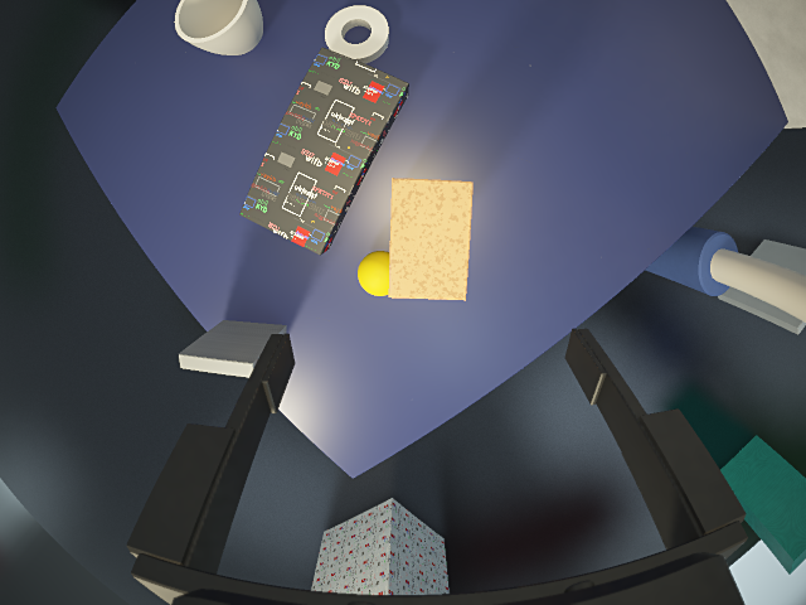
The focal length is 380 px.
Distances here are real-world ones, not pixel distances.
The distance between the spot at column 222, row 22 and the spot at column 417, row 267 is 391 mm.
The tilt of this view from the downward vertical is 16 degrees.
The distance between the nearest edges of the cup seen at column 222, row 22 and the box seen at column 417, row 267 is 228 mm.
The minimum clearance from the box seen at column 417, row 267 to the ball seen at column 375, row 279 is 5 mm.
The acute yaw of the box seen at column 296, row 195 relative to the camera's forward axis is 26 degrees.
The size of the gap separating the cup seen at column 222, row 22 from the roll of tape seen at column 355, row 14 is 72 mm.
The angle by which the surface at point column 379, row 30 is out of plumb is 90 degrees.
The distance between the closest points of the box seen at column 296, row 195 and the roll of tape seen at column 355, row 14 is 4 mm.
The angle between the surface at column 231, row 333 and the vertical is 0 degrees.
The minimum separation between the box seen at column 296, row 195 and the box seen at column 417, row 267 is 38 mm.
